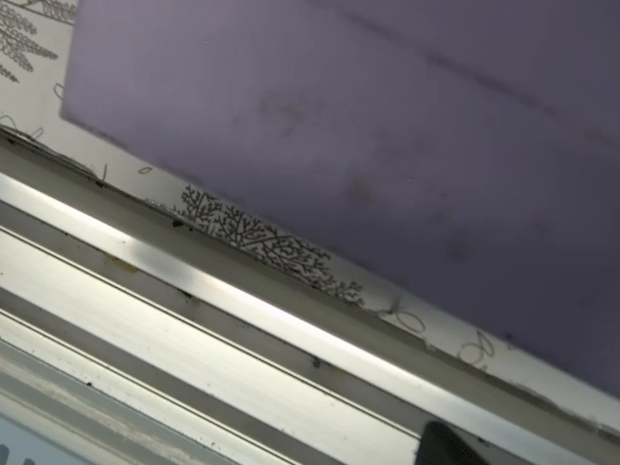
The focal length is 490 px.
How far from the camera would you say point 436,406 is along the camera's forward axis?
15.1 cm

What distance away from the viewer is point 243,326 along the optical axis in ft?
0.476

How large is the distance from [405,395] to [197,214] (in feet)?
0.241

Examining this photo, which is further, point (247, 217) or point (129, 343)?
point (129, 343)

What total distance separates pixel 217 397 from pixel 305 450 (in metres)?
0.032

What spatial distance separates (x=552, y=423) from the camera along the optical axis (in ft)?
0.502

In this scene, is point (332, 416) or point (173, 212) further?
point (332, 416)

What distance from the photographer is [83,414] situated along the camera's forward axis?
0.159 m

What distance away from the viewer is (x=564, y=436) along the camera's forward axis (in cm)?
15.4

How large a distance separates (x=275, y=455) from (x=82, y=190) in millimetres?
99

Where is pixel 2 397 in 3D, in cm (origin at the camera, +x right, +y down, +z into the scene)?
(-10.7, 5.5, 15.9)

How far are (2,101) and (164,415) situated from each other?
10.5 cm

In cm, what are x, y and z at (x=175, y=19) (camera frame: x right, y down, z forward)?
(-2.0, -2.9, 6.8)

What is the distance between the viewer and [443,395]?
0.487 ft

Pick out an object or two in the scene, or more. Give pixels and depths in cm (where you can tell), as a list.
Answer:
- lilac cover (505, 33)
- aluminium rail (85, 261): 13.9 cm

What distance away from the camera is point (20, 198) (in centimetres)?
12.8

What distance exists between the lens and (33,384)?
0.156m
